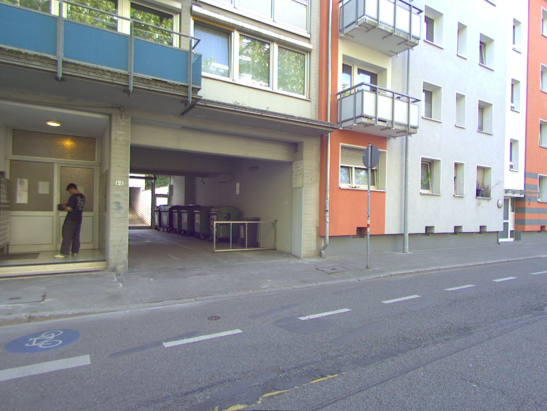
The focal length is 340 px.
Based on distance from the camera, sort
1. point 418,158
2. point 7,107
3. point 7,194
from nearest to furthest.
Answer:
1. point 7,107
2. point 7,194
3. point 418,158

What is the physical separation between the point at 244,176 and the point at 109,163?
6762 millimetres

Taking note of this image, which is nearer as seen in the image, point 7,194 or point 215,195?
point 7,194

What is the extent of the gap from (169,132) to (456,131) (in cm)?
1159

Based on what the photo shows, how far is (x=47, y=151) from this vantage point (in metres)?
8.77

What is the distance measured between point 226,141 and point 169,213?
976 centimetres

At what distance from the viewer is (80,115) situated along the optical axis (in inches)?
296

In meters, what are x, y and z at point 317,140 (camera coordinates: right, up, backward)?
(1.34, 1.91, -10.36)

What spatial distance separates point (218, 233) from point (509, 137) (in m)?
14.9

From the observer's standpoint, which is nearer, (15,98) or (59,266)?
(15,98)

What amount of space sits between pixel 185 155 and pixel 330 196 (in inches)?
248

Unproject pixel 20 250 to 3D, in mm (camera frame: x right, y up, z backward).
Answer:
(-6258, -1079, -8164)

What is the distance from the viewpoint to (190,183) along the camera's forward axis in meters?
19.2

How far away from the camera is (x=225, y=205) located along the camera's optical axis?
43.4 ft

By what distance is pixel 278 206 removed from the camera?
11.4 m

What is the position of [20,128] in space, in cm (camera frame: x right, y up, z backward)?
(-650, 189, -850)

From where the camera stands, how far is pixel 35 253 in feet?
28.0

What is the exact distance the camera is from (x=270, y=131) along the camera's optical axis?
31.3ft

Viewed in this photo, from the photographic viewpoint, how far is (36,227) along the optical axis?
865 cm

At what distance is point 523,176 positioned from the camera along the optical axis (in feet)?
56.1

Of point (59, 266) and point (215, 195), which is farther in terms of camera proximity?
point (215, 195)

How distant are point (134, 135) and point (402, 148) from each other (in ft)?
29.5

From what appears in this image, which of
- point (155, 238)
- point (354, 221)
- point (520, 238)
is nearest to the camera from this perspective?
point (354, 221)
